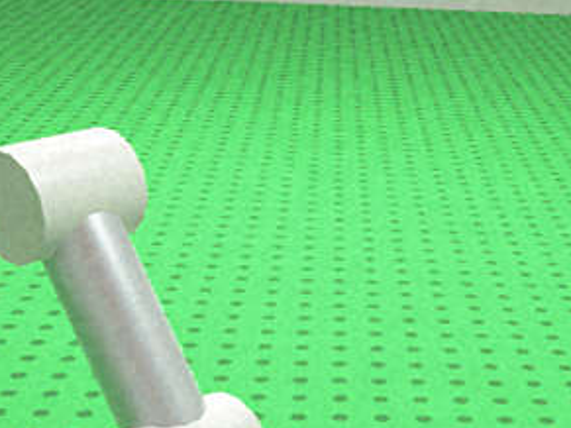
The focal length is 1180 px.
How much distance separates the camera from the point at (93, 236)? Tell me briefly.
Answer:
Roughly 0.5 m.
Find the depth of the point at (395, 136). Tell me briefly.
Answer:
Estimated at 1.9 m.
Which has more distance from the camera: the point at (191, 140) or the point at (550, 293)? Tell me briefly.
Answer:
The more distant is the point at (191, 140).
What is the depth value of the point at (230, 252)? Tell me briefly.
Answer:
1.4 m, roughly.
